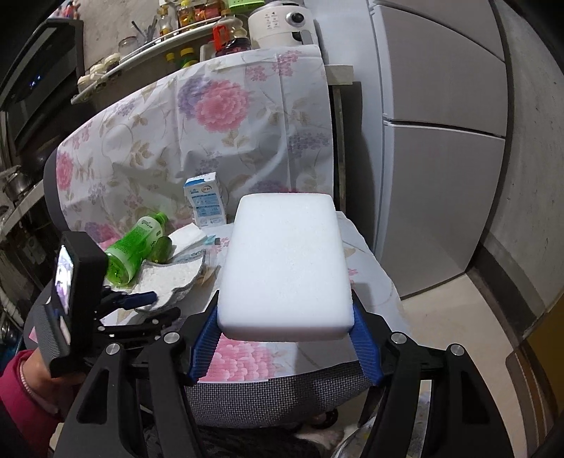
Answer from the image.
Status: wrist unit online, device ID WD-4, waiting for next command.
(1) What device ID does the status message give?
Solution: The device ID is WD-4.
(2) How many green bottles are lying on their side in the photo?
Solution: One
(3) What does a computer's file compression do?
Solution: It reduces the amount of storage space that a file takes up.
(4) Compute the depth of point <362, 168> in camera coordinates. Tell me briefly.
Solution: Estimated at 54.5 centimeters.
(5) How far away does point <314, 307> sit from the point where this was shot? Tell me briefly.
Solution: Around 9.7 centimeters.
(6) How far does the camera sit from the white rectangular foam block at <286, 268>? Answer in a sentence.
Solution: It's 11.2 centimeters away.
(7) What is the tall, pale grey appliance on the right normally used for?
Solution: Keeping food and drinks cold
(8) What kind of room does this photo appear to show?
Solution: A kitchen
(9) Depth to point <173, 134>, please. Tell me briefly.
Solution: About 35.6 centimeters.
